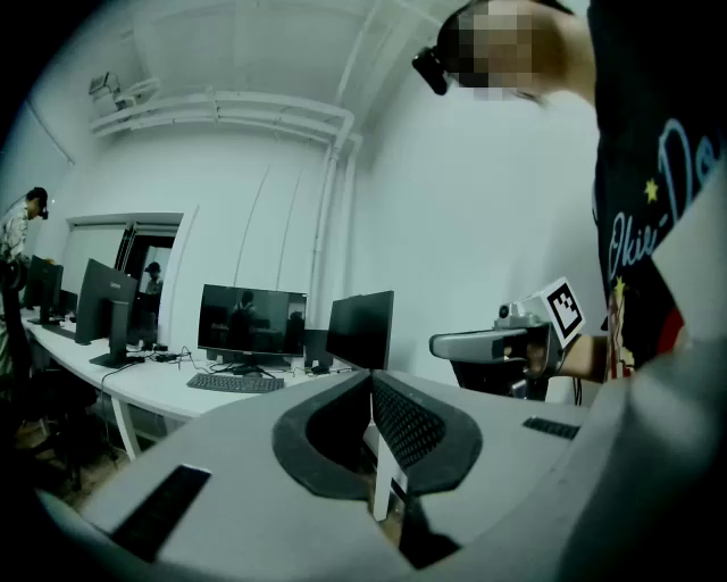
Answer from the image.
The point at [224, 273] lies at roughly 100.1 centimeters from the camera.
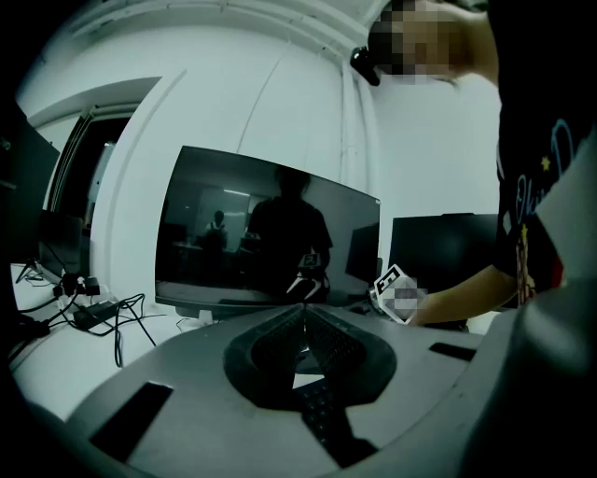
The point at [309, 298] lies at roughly 35.0 centimeters from the camera.
